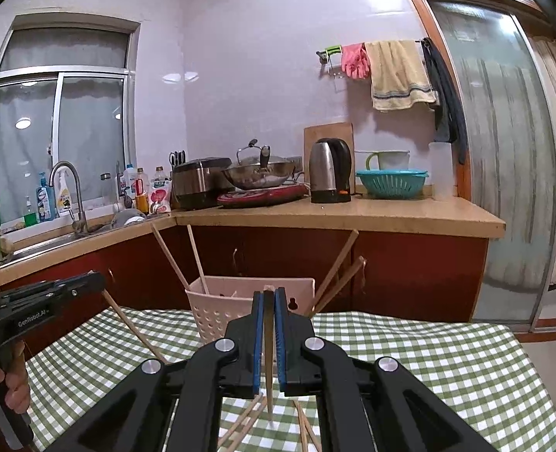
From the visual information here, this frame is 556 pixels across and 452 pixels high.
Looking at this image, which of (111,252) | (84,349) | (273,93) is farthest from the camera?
(273,93)

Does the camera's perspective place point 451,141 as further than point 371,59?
No

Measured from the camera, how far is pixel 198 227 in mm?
882

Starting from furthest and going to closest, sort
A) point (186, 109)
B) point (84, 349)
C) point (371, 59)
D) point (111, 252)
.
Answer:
point (186, 109), point (371, 59), point (111, 252), point (84, 349)

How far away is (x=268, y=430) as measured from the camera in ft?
0.698

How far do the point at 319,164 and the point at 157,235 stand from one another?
2.120 ft

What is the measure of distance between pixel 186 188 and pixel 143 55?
121.9 centimetres

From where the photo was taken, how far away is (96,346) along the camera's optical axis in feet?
1.174

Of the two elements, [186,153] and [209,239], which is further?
[186,153]

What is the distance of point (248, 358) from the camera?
70mm

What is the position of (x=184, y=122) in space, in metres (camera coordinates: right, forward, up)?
(-0.694, 1.584, 0.791)

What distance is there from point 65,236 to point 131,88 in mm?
1073

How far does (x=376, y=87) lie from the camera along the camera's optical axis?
0.857 metres

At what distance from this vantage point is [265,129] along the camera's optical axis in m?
1.274

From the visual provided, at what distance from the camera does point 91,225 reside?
974mm

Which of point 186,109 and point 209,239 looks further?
point 186,109

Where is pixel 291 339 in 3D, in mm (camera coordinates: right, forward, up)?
(5, 78, -40)

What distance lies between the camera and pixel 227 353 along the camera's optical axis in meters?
0.069

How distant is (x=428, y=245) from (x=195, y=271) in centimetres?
86.8

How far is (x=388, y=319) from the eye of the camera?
1.512ft

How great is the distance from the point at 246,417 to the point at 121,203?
4.150ft

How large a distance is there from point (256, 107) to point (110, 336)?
131.5cm

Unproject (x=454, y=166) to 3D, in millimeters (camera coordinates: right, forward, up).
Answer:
(759, 788, 266)
